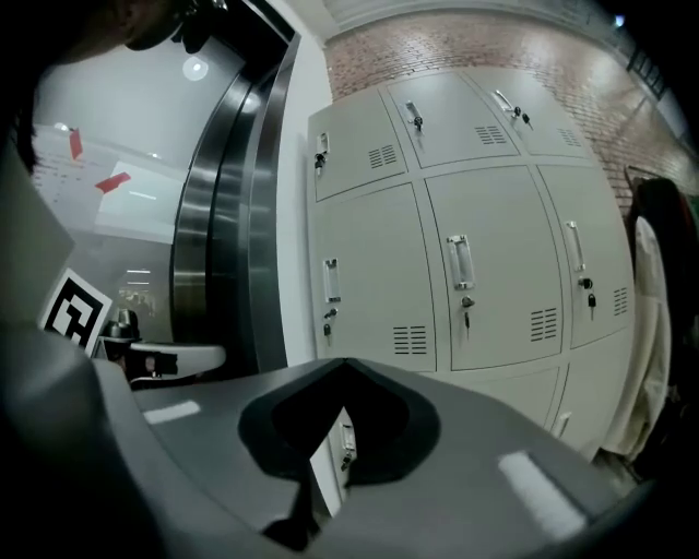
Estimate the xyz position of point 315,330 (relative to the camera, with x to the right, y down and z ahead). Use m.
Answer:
(-0.093, 0.138, 0.415)

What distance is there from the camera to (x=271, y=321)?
0.311 meters

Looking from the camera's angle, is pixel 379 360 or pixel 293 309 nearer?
pixel 379 360

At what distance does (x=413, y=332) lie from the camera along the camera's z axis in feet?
1.046

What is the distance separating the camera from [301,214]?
1.588ft

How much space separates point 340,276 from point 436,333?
0.808 ft

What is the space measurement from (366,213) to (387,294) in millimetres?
194

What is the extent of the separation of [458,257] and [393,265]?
13.2cm

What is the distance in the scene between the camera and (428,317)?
30.8cm

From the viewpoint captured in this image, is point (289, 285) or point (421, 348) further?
point (289, 285)

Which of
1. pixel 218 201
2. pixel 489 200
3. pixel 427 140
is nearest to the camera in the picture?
pixel 489 200

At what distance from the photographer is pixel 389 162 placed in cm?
35.6

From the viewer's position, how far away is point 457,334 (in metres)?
0.283

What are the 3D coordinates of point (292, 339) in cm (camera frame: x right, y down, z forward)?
(-14.4, 15.2, 38.1)

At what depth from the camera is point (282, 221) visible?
40.9 cm

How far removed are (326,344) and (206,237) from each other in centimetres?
43.9

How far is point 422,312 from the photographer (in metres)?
0.315

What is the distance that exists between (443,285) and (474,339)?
0.124m

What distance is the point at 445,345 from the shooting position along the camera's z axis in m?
0.291

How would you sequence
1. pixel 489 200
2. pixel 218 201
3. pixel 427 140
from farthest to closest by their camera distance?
pixel 218 201 → pixel 427 140 → pixel 489 200

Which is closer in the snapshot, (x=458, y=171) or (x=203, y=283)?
(x=458, y=171)

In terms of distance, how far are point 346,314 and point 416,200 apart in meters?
0.305

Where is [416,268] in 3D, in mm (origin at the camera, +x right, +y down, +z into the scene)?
(135, -20, 324)
